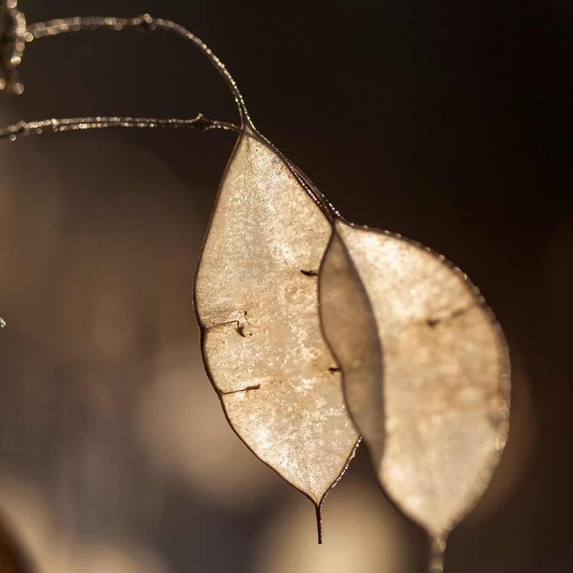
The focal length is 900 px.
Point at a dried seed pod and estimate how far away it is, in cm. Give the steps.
Pixel: (271, 318)
Edge pixels: (245, 123), (317, 513)
Apparent size = sqrt((317 - 245)^2 + (513 - 123)^2) = 397 px
Physical size: about 5.3 cm
Distance = focal length * physical size / apparent size = 900 * 5.3 / 397 = 12.0 cm
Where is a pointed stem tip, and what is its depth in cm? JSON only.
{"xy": [319, 522], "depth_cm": 11.8}
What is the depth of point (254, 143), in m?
0.121
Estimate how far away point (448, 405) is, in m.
0.108
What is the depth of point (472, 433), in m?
0.106
